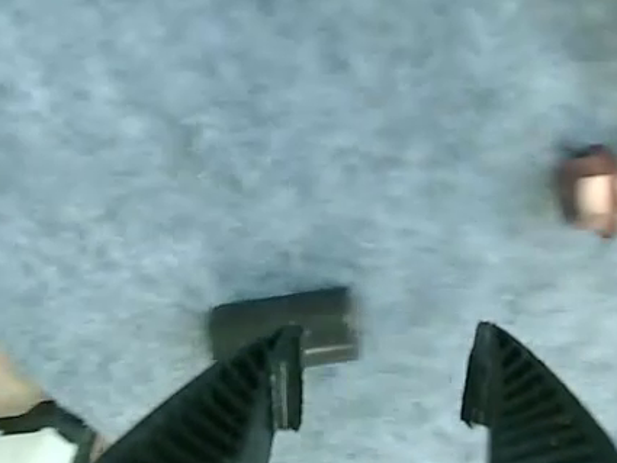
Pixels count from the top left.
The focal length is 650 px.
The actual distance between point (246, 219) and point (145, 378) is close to 5.4 cm.
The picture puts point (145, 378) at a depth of 17.4 cm.
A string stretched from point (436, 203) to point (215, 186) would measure 4.9 cm.
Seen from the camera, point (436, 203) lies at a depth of 14.5 cm.
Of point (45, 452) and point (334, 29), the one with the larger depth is point (45, 452).
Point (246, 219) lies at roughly 15.1 cm from the camera.
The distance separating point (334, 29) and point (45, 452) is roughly 13.6 cm.
